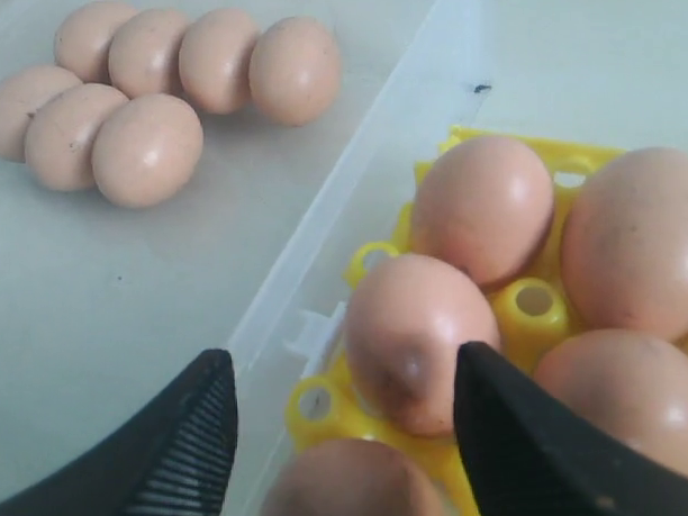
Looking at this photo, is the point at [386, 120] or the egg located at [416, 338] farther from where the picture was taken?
the point at [386, 120]
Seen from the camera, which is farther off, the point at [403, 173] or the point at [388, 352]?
the point at [403, 173]
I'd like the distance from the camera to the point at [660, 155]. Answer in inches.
5.9 in
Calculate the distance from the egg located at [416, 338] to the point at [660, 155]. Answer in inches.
3.3 in
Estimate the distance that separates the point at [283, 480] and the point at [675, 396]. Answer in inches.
3.3 in
